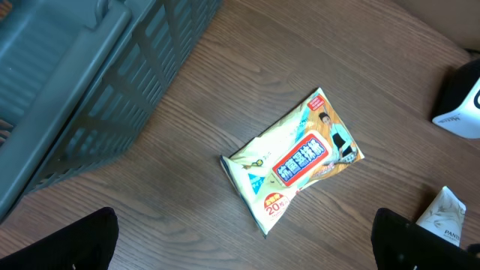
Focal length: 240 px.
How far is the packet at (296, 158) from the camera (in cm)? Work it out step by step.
Physical size ≈ 19.7 cm
Edge pixels: (241, 197), (344, 125)
Size in pixels = √((344 − 241)² + (197 − 125)²) = 126 px
Distance = focal length × physical size ÷ size in pixels = 240 × 19.7 ÷ 126 = 37.5 cm
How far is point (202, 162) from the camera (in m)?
0.386
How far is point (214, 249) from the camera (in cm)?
37.7
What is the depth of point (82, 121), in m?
0.161
